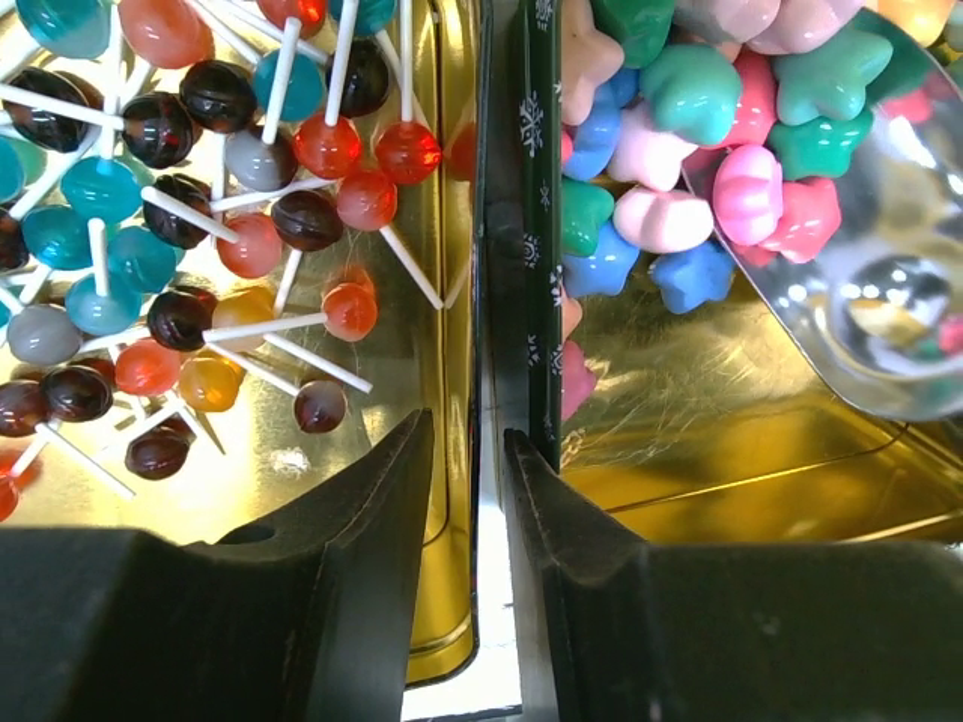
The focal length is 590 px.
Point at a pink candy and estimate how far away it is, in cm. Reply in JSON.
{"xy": [747, 191], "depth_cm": 13.9}
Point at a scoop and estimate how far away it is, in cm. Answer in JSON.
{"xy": [870, 307], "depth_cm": 15.4}
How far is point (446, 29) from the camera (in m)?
0.129
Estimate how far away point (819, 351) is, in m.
0.156
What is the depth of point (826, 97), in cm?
12.7
